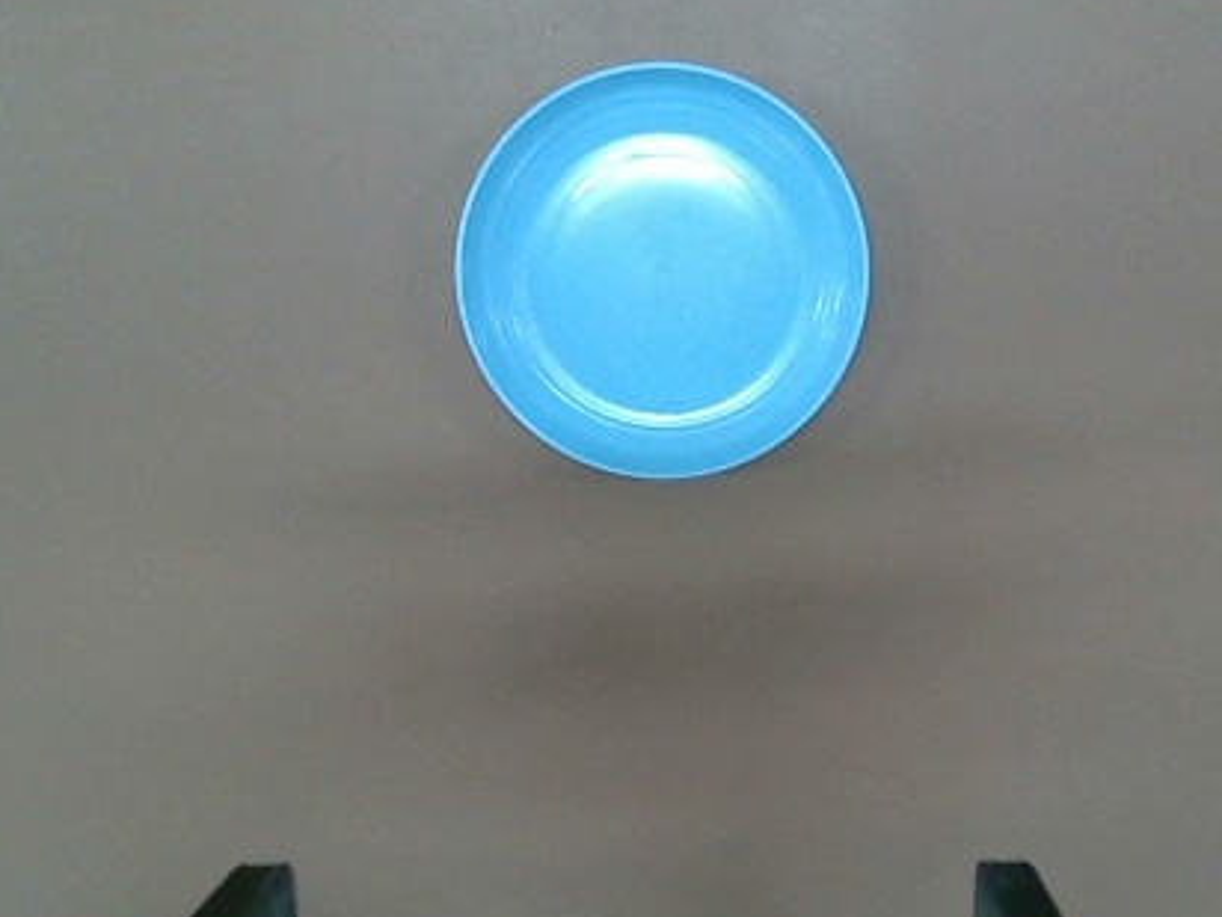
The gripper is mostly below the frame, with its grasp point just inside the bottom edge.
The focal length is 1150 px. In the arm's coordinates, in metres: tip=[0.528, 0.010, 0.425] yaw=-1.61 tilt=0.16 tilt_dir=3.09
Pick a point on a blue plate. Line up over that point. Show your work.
Blue plate: at (665, 268)
Where the gripper would land: (691, 369)
Gap right in the image ≈ -0.011 m
Gap up in the image ≈ 0.051 m
Image right, in the arm's axes = (cos(yaw), sin(yaw)) = (cos(-1.61), sin(-1.61)) = (-0.039, -0.999)
Image up, in the arm's axes = (-sin(yaw), cos(yaw)) = (0.999, -0.039)
Move = gap right × image right + gap up × image up = -0.011 × (-0.039, -0.999) + 0.051 × (0.999, -0.039) = (0.051, 0.009) m
New position = tip + move = (0.528, 0.010) + (0.051, 0.009) = (0.579, 0.019) m
Distance to move = √(0.051² + 0.009²) = 0.052 m
Lined up before moving (within 0.02 m)? 0.052 ≥ 0.02, so no
